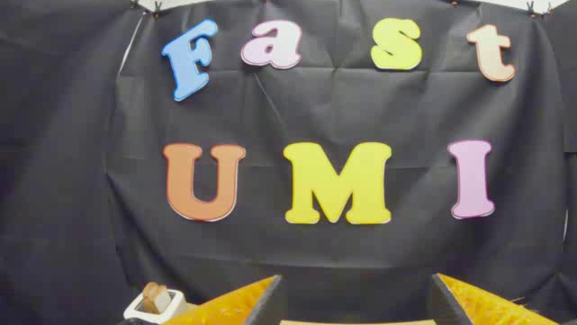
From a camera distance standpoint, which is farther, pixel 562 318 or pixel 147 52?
pixel 147 52

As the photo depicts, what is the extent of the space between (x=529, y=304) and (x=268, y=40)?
1.606 metres

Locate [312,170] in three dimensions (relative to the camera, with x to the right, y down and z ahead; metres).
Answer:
(0.080, 0.031, 0.967)

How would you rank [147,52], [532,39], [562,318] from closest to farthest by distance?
1. [562,318]
2. [532,39]
3. [147,52]

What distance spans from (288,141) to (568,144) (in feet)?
3.506

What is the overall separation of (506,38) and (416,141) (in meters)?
0.697

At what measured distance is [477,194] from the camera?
84.2cm

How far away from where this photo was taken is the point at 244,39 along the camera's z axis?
41.98 inches

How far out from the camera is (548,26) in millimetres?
731

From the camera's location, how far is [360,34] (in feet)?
3.234

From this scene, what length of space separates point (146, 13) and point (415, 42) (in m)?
1.354

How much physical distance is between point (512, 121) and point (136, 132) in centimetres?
145.6

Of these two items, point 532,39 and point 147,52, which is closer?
point 532,39

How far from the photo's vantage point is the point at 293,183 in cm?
97.5

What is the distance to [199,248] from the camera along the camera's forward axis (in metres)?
0.988

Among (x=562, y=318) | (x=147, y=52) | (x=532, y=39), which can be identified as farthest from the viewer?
(x=147, y=52)

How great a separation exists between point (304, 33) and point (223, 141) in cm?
55.8

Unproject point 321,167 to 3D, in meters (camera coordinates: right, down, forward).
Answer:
(0.110, 0.021, 0.962)

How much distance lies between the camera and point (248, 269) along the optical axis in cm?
96.4

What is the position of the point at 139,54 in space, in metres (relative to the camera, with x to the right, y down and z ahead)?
(-0.729, -0.532, 1.111)

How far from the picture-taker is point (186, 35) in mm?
1120

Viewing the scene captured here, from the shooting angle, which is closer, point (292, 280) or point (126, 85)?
point (292, 280)

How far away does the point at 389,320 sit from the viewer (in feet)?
2.841
